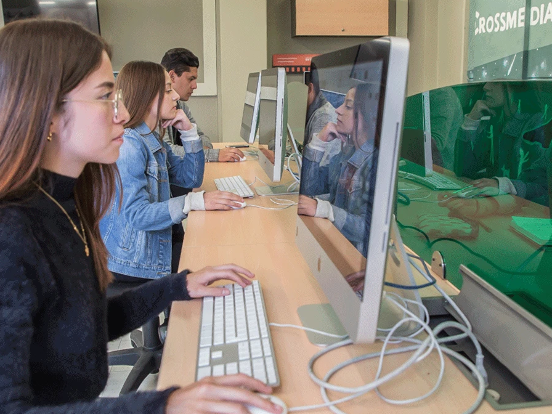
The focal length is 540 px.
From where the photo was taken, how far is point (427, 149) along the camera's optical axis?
129cm

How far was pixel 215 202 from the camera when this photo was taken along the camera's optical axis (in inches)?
76.9

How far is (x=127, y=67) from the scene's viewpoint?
1.97m

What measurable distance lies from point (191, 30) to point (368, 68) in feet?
14.7

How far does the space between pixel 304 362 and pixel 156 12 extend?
15.0 ft

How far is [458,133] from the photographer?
44.7 inches

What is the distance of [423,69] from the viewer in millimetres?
4867

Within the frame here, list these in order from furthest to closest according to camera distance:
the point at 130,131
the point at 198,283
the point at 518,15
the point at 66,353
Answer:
the point at 518,15 → the point at 130,131 → the point at 198,283 → the point at 66,353

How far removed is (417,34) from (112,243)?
3.99 meters

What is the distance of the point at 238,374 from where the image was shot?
738mm

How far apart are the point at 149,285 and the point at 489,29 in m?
3.45

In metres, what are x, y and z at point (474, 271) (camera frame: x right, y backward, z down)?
(0.38, -1.03, 0.13)

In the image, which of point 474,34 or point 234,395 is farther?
point 474,34

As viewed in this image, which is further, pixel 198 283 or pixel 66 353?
pixel 198 283

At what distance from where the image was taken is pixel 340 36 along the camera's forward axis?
191 inches

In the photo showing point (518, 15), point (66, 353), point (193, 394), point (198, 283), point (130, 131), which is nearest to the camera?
point (193, 394)

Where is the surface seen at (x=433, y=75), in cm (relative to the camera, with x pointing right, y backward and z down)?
(139, -473, -116)

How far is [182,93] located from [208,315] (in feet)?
8.78

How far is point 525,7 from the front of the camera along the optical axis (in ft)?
10.9

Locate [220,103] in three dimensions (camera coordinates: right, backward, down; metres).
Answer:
(-0.51, -4.99, -0.96)

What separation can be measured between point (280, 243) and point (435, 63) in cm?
363

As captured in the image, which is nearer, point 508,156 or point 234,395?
point 234,395

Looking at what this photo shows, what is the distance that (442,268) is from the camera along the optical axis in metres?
1.22
